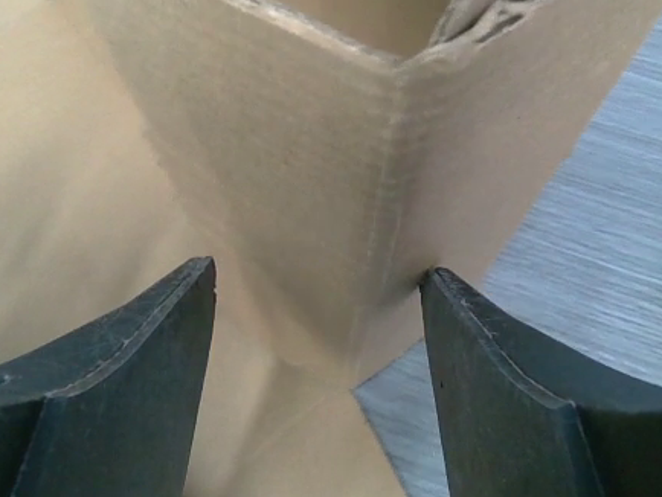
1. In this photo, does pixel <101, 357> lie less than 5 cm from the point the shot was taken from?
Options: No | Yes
No
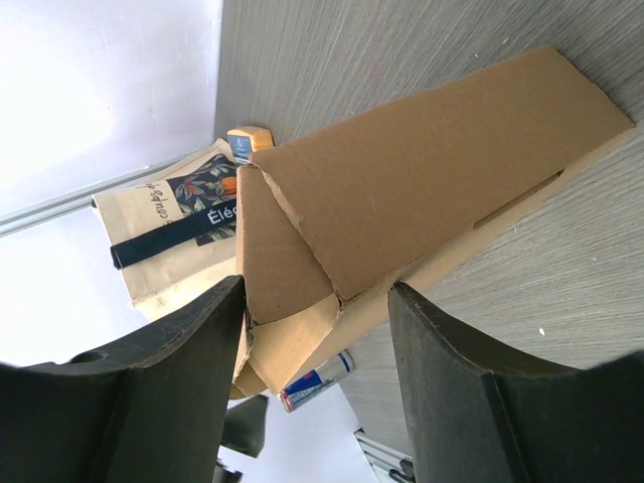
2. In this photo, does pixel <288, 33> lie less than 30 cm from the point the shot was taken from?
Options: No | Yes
No
